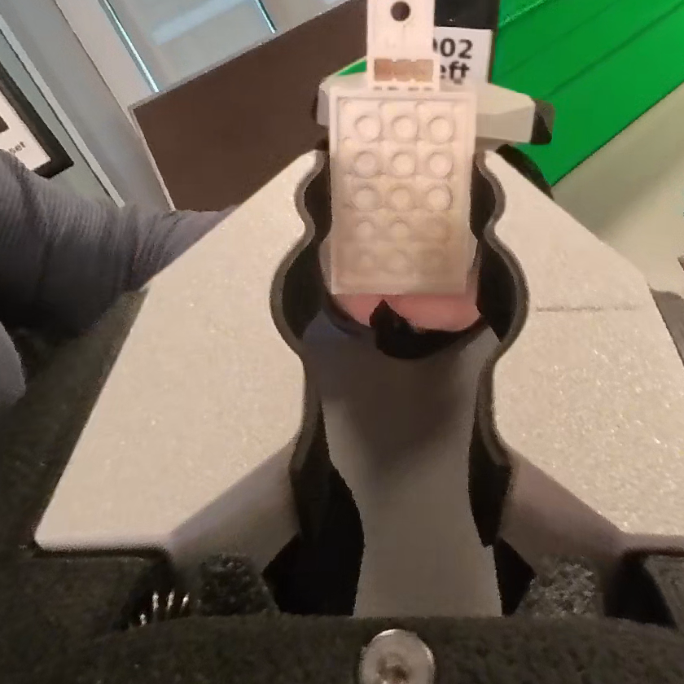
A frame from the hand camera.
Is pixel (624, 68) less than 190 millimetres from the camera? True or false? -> False.
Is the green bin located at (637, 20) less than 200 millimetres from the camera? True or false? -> False.
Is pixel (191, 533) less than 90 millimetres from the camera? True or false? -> True.
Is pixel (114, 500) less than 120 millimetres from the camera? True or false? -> True.
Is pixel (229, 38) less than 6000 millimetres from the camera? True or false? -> True.
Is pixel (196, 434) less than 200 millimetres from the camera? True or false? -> True.
